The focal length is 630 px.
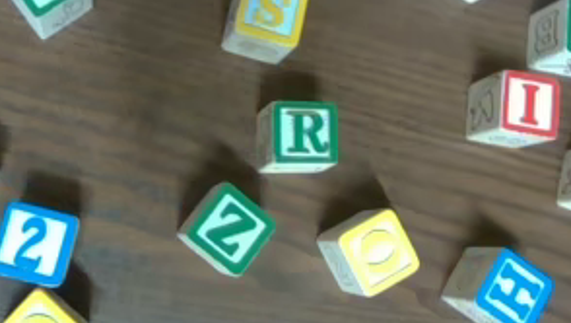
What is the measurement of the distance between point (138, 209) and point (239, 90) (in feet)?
0.249

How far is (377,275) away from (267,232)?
53mm

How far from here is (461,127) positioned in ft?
1.122

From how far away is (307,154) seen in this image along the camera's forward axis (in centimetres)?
28.5

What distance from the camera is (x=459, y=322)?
32.9cm

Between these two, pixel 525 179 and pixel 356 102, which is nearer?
pixel 356 102

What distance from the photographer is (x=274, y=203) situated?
30.8 centimetres

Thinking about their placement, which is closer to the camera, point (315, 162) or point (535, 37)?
point (315, 162)

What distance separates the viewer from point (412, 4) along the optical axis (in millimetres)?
343

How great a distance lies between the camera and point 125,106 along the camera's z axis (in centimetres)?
29.2

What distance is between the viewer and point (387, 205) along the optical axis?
325 mm

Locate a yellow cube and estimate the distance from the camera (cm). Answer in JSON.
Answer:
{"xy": [366, 251], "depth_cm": 28.7}

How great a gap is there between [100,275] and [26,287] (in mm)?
33

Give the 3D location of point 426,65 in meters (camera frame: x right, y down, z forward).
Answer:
(0.071, -0.050, 0.341)

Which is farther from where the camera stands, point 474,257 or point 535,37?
point 535,37

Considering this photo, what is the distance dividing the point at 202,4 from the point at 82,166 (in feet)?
0.325

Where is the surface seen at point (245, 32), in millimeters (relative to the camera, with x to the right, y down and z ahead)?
(-19, -58, 283)

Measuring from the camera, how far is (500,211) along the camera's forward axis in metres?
0.343
